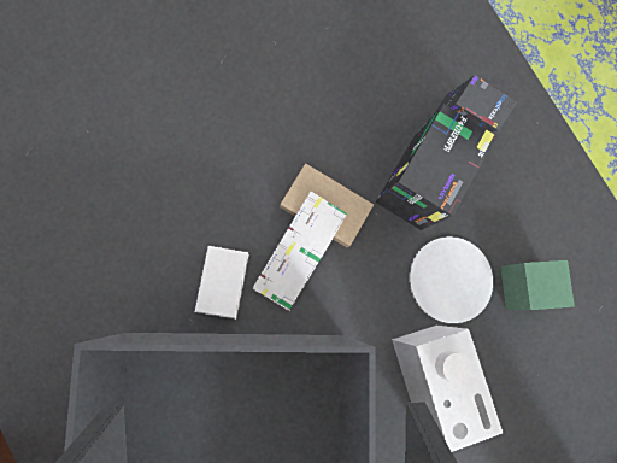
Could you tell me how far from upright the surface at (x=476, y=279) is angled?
90°

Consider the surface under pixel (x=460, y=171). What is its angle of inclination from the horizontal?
0°

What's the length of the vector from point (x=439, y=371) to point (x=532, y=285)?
136 mm

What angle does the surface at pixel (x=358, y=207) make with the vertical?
90°

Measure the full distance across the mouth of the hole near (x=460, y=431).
13 mm

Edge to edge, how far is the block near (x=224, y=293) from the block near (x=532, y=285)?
263 mm

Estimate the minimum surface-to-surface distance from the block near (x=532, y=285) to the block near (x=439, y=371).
76 mm

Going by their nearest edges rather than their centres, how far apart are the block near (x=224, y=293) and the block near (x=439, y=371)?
155 mm

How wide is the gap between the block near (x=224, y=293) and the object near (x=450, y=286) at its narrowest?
165 mm

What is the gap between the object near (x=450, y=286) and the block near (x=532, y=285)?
12 mm

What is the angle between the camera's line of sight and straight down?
11°

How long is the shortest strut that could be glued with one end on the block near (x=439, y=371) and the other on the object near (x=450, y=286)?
5 mm

